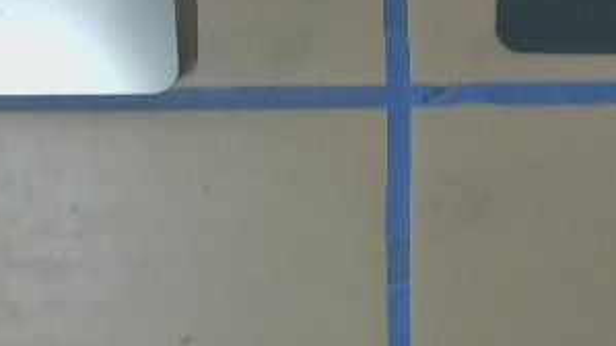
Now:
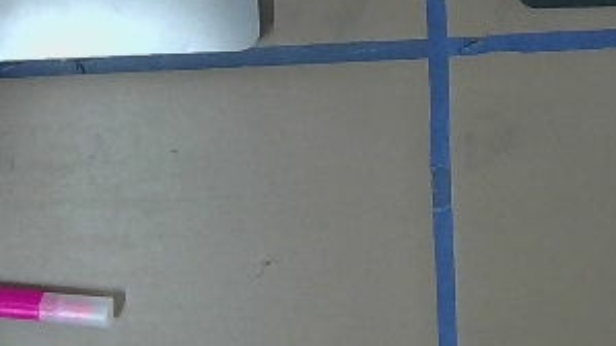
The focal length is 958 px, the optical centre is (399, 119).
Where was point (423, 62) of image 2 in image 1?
[380, 113]
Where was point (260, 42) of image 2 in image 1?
[180, 82]
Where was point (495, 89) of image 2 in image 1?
[466, 148]
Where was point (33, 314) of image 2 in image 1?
out of view
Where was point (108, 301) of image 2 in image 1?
out of view
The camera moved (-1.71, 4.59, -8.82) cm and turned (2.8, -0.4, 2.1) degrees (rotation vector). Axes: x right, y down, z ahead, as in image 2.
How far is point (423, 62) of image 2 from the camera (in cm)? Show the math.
Same point in image 1: (380, 113)
Lens distortion: small
With the camera's turn undone = (380, 113) rotated by (-2.8, 0.4, -2.1) degrees = (387, 160)
Shift in y = 160 - 62 = 98 px
Pixels from centre = 160 - 119 = 41 px
Depth = (focal length * move down - pixels from centre * move ahead) / shift = (958 * 4.59 - 41 * (-8.82)) / 98 = (4397.22 - (-361.62)) / 98 = 4758.84 / 98 = 48.6 cm
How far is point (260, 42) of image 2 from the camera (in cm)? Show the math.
Same point in image 1: (180, 82)
Lens distortion: small
With the camera's turn undone = (180, 82) rotated by (-2.8, 0.4, -2.1) degrees = (187, 137)
Shift in y = 137 - 42 = 95 px
Pixels from centre = 137 - 119 = 18 px
Depth = (focal length * move down - pixels from centre * move ahead) / shift = (958 * 4.59 - 18 * (-8.82)) / 95 = (4397.22 - (-158.76)) / 95 = 4555.98 / 95 = 48.0 cm
